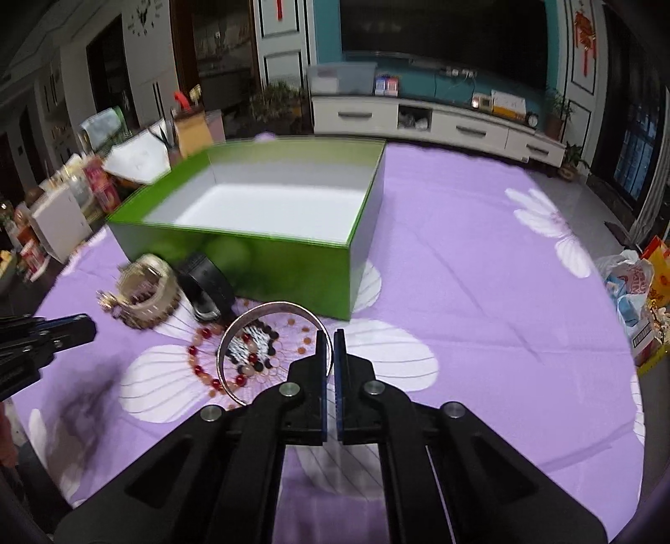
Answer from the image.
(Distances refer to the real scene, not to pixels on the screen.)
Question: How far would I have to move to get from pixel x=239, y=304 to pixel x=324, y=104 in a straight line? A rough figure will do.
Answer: I'd say 178 cm.

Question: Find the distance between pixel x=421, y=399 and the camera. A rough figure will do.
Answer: Depth: 15 cm.

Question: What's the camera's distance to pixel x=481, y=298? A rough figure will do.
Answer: Close to 20 cm.

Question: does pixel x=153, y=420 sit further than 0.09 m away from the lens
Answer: yes

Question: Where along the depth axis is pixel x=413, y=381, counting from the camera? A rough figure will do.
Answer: I'd estimate 16 cm.

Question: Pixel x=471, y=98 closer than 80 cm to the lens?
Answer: no

